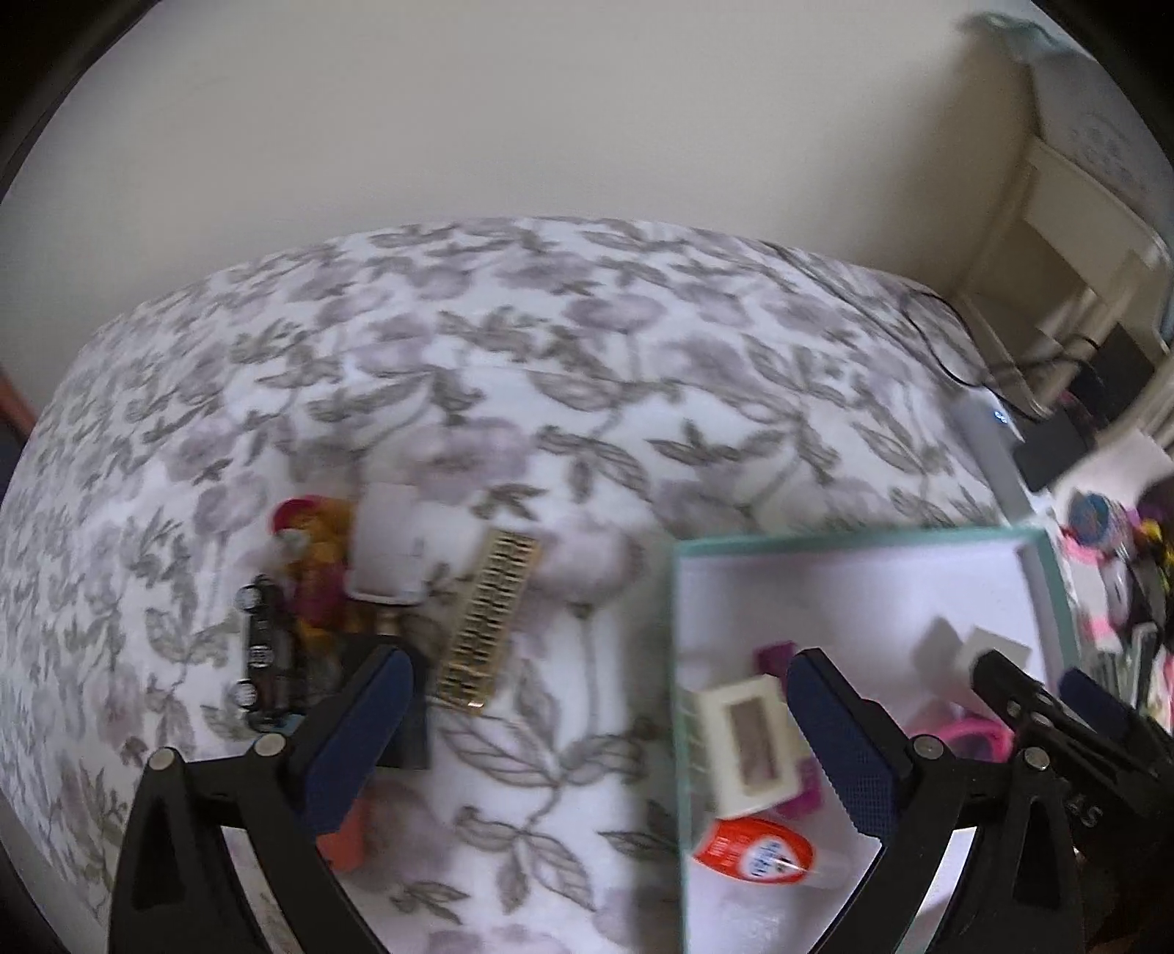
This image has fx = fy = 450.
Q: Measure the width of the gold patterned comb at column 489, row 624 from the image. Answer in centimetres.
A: My estimate is 2.1 centimetres.
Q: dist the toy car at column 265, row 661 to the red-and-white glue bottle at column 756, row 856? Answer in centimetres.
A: roughly 21.6 centimetres
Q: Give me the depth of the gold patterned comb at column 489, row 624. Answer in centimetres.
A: The camera is 17.8 centimetres from the gold patterned comb at column 489, row 624.
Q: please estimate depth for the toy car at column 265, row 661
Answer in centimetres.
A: Roughly 14.8 centimetres.
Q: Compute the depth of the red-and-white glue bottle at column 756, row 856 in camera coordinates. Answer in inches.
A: 5.1 inches, roughly.
